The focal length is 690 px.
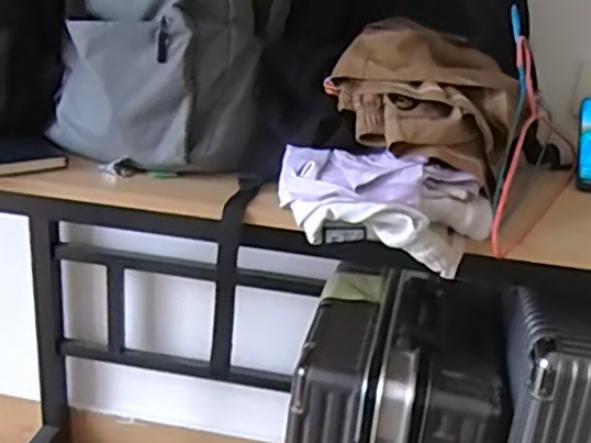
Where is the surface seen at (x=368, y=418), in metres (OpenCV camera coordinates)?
(0.084, 0.226, 0.805)

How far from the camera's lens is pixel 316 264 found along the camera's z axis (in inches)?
41.93

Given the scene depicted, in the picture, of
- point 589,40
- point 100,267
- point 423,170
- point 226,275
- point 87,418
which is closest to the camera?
point 423,170

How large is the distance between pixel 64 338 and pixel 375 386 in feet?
2.30

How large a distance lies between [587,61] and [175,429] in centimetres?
101.0

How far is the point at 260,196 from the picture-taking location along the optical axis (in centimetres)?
79.9

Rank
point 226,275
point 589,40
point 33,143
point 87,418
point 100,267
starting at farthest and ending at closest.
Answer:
point 87,418 > point 100,267 > point 589,40 > point 33,143 > point 226,275

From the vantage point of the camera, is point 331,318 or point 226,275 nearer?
point 226,275

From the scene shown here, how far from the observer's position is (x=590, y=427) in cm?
72.6

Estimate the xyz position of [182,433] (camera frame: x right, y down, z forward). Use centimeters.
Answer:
(-22.4, 42.1, 138.9)

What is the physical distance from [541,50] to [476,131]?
356mm

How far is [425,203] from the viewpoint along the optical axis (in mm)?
703

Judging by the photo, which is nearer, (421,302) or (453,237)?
(453,237)

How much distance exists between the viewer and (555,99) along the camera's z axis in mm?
1027

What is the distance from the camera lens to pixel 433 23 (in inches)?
36.59

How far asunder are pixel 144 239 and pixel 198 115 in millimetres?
433

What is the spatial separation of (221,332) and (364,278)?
0.29 metres

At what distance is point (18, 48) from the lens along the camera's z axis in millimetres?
856

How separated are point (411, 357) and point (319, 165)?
26.5cm

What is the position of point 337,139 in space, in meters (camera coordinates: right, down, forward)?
(0.048, -0.094, 0.785)

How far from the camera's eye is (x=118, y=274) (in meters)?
1.22

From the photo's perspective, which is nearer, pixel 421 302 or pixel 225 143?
pixel 225 143

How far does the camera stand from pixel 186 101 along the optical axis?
0.81 metres
